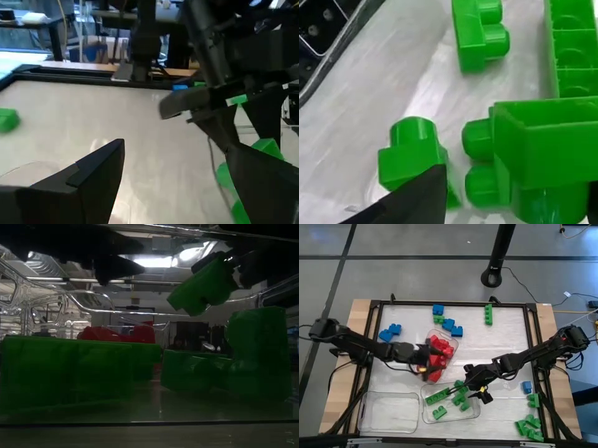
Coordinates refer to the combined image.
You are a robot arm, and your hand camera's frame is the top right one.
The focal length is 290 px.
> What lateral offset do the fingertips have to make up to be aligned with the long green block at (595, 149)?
Close to 1.9 cm to the right.
